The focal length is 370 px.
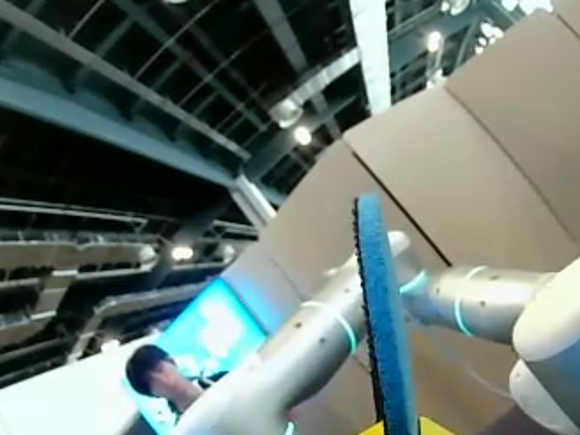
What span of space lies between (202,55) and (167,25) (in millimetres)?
834

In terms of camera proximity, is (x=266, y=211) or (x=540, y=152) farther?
(x=266, y=211)

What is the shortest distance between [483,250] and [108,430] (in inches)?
128.04

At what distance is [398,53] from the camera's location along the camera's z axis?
589.7cm

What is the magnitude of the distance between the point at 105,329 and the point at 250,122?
4306 mm

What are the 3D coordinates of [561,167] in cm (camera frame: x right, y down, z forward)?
(139.2, -33.1, 158.1)

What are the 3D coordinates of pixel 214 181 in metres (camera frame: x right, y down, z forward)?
(-1.277, -0.622, 6.166)

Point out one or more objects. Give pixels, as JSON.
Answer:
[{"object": "insole", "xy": [388, 363]}]

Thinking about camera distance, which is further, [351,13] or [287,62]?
[287,62]

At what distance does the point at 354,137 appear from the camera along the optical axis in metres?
1.74

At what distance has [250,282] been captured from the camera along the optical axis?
2.21 metres

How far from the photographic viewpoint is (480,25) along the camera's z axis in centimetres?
526.4

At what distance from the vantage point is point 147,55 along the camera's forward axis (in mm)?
4175

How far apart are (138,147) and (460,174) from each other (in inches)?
171.18

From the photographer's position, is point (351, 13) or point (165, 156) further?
point (165, 156)

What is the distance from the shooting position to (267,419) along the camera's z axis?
1.185 feet

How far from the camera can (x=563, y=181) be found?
1.59m

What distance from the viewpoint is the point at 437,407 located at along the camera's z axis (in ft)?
5.59
